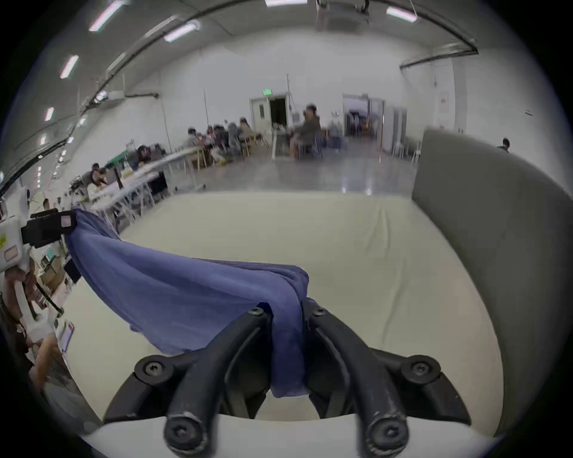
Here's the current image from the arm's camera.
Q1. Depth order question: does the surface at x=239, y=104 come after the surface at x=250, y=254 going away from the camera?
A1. yep

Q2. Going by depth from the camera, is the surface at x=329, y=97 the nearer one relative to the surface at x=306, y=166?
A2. nope

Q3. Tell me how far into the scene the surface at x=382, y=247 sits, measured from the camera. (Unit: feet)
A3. I'd say 2.0 ft.

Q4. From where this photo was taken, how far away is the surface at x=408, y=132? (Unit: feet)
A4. It's roughly 16.5 ft from the lens.

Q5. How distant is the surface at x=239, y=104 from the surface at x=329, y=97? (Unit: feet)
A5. roughly 11.4 ft

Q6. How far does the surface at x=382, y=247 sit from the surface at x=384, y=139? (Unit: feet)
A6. 21.8 ft or so.

